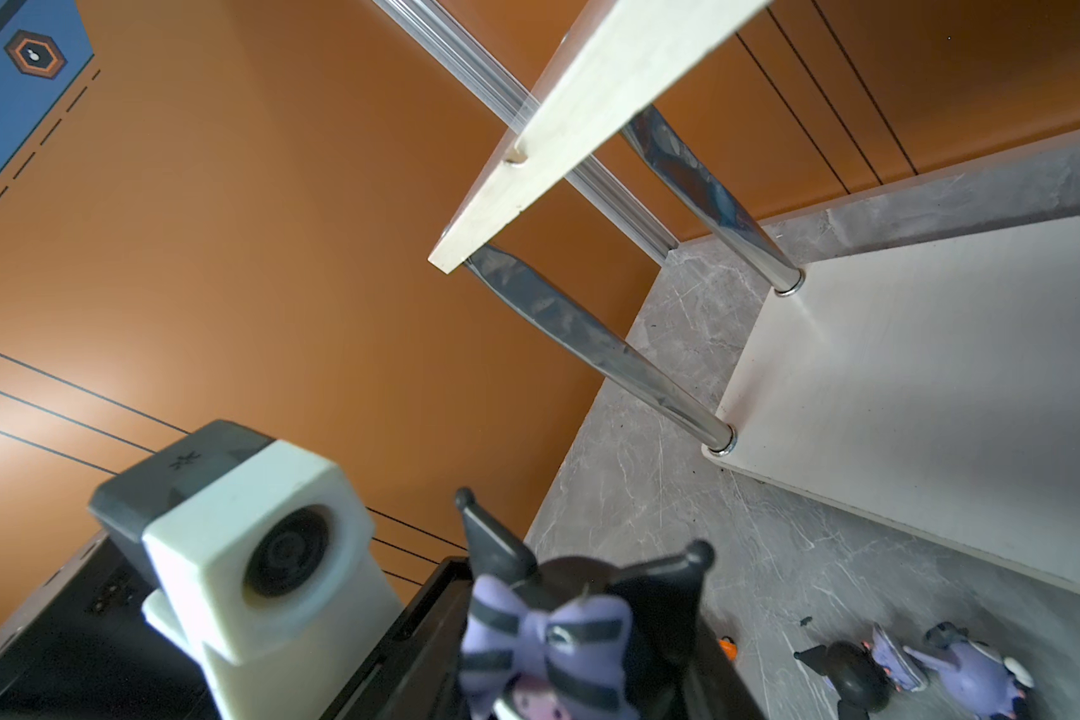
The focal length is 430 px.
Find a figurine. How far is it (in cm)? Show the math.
Location: (989, 683)
Edges: (965, 708), (1017, 661)
Apparent size = √((1017 − 965)² + (708 − 661)²) = 70 px
Real size ≈ 3.4 cm
Depth = focal length × real size / apparent size = 430 × 3.4 / 70 = 20.9 cm
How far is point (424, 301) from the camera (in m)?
0.657
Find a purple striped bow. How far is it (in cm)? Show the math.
Location: (564, 646)
Edges: (461, 651), (624, 677)
Apparent size = √((624 − 461)² + (677 − 651)²) = 165 px
Real size ≈ 2.6 cm
Depth = focal length × real size / apparent size = 430 × 2.6 / 165 = 6.8 cm
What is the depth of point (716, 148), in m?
0.577
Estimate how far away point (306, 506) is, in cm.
10.0
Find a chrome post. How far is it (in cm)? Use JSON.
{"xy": [534, 298], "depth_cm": 29.4}
